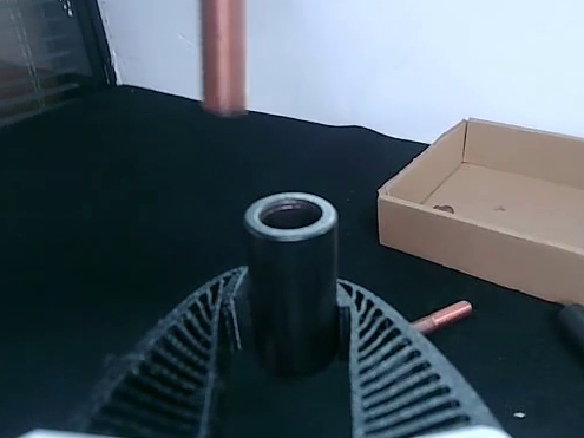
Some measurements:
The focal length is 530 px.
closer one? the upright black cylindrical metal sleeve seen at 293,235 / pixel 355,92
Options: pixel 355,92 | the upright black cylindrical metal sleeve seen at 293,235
the upright black cylindrical metal sleeve seen at 293,235
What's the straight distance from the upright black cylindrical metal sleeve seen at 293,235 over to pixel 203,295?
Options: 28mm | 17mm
28mm
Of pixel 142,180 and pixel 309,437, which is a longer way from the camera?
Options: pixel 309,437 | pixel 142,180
pixel 142,180
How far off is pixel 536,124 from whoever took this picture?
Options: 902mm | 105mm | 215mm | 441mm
441mm
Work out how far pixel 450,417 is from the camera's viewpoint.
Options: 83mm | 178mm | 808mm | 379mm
83mm
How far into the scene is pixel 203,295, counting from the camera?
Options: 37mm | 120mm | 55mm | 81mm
120mm
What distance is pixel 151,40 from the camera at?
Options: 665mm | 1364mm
665mm
